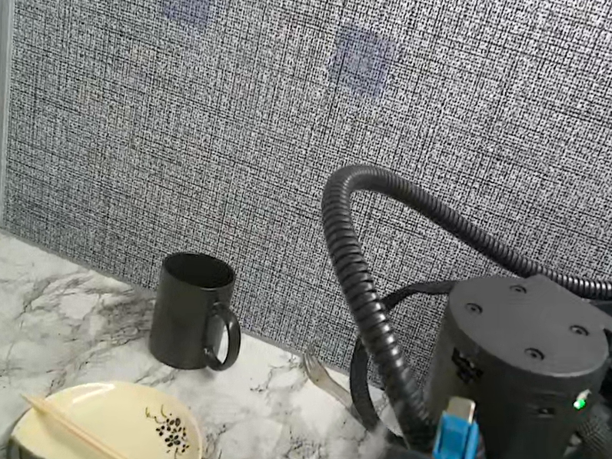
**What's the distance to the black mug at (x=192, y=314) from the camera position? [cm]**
about 52.9 centimetres

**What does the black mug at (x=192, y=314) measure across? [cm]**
about 8.4 centimetres

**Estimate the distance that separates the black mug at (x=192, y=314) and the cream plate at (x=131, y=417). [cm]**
about 11.0 centimetres

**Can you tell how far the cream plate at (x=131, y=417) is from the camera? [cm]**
about 45.9 centimetres

